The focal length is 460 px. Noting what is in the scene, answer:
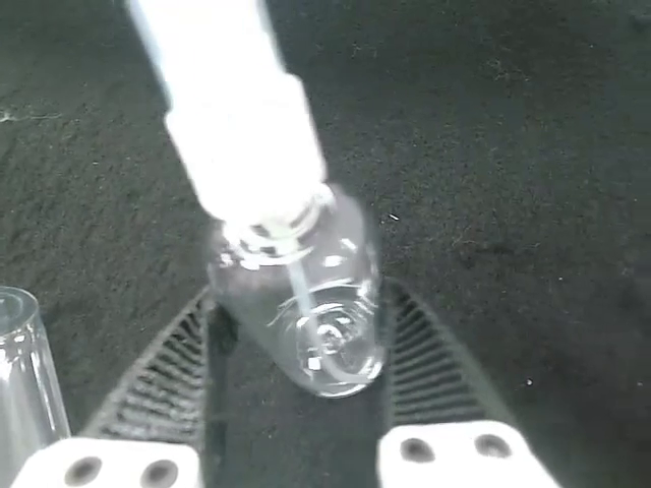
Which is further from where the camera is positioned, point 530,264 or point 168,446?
point 530,264

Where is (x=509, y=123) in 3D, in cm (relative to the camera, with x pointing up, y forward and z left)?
(5.3, 21.4, -8.7)

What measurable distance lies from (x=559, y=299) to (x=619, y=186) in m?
0.06

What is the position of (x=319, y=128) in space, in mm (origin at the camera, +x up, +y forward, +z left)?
(55, 231, 0)

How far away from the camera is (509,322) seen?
0.18 meters

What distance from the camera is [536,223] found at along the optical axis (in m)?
0.19

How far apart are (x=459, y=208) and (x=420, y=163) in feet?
0.10

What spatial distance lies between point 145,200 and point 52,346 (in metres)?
0.08

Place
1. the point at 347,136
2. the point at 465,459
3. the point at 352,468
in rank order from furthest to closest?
the point at 347,136, the point at 352,468, the point at 465,459

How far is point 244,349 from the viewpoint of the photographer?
0.622ft

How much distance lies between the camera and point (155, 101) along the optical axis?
26.2 cm

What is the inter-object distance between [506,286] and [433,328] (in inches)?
3.38

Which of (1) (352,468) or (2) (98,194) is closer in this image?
(1) (352,468)

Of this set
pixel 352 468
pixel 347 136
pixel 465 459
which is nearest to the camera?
pixel 465 459

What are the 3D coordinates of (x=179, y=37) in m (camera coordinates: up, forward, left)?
(0.031, 0.072, 0.022)

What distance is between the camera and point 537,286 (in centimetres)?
17.9

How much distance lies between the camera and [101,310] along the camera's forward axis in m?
0.21

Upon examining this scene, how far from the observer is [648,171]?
19.3cm

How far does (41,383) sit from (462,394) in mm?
177

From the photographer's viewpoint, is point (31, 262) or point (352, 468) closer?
point (352, 468)

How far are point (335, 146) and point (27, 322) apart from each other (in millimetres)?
161

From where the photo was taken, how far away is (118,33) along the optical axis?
297mm

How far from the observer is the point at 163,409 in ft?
0.29
